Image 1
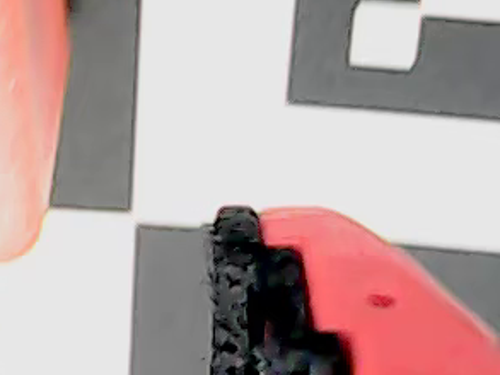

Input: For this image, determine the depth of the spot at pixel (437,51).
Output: 0.234 m.
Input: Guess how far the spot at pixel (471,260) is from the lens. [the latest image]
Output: 0.253 m.
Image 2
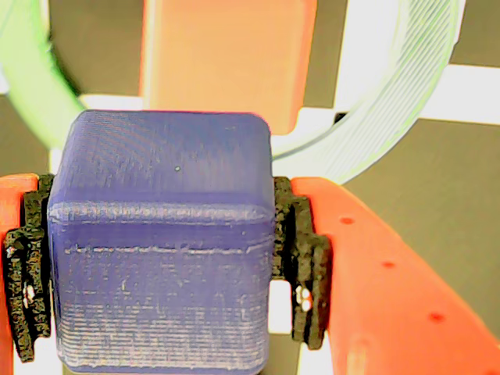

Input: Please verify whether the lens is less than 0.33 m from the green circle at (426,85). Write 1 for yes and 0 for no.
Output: 1
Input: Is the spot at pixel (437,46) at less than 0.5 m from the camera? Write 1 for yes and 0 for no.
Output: 1
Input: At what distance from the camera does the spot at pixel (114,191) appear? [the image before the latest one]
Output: 0.245 m.
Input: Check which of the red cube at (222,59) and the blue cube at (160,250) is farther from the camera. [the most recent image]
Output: The red cube.
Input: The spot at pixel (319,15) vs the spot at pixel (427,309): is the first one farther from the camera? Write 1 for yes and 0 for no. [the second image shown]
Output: 1
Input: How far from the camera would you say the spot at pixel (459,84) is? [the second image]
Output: 0.224 m.
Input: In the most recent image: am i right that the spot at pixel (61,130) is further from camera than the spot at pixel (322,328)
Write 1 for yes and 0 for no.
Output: 1
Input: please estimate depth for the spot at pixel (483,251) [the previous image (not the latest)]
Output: 0.252 m.
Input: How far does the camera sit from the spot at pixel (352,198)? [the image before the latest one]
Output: 0.246 m.
